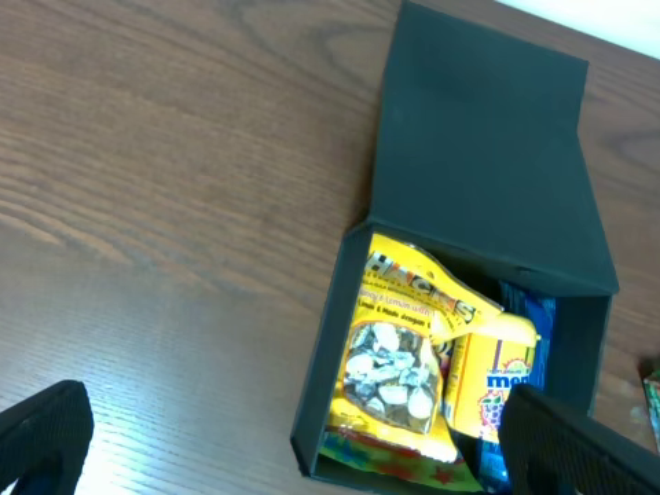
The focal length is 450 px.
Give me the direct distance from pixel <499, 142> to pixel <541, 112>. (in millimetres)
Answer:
Around 74 millimetres.
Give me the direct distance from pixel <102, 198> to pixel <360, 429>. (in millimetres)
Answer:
Around 282 millimetres.
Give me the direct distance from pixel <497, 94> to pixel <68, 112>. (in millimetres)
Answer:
Around 391 millimetres.
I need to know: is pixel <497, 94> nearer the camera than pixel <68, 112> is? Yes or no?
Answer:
No.
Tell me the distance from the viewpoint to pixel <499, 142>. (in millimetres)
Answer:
Around 407 millimetres.
